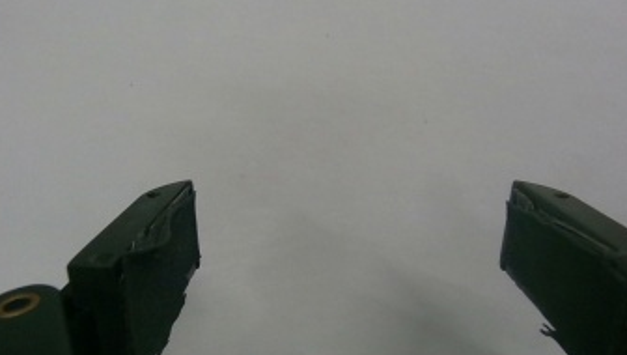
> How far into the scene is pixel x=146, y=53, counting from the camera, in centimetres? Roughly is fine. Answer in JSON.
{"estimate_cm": 17}
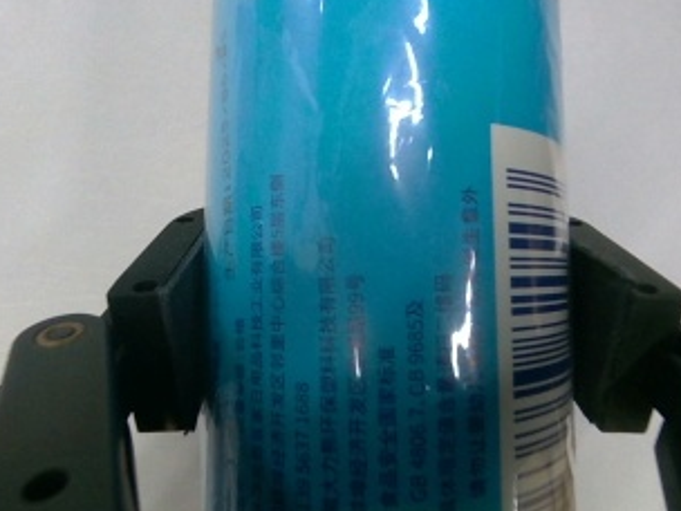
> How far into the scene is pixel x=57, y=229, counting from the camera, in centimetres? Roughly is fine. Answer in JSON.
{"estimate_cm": 13}
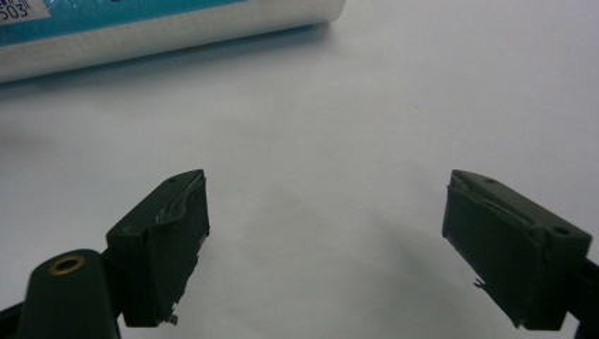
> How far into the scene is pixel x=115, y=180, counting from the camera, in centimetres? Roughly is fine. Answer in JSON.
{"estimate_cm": 13}
